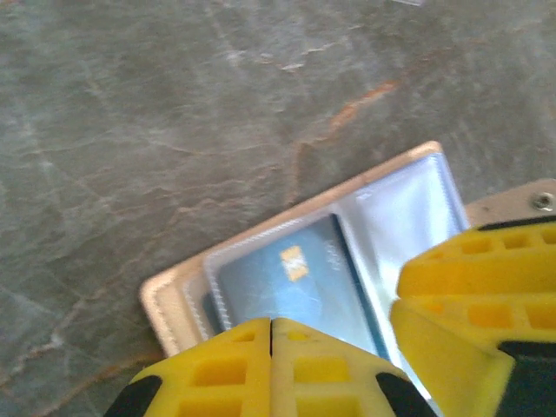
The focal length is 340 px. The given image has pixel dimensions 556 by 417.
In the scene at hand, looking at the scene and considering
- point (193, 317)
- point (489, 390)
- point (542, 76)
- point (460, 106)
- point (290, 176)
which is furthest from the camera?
point (542, 76)

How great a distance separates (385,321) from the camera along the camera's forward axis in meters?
0.138

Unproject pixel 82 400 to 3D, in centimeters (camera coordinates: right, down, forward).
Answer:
(-5.1, 5.1, 9.1)

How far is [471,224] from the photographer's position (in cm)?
18.7

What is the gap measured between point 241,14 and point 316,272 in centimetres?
10.3

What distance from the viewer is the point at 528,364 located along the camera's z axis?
75mm

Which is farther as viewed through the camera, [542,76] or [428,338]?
[542,76]

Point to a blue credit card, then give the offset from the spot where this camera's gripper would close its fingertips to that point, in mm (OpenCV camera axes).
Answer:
(291, 287), offset (5, -8, 25)

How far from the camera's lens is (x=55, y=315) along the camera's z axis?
9.0cm

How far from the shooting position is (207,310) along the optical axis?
0.106m

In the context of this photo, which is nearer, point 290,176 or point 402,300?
point 402,300

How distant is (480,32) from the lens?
0.744ft

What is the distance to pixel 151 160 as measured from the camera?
0.353 feet

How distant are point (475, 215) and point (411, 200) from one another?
0.060m

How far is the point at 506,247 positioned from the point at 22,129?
0.156 metres

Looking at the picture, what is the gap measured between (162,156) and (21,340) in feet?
0.204

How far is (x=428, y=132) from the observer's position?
7.23 inches

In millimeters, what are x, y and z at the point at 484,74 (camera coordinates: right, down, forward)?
(139, -89, 223)
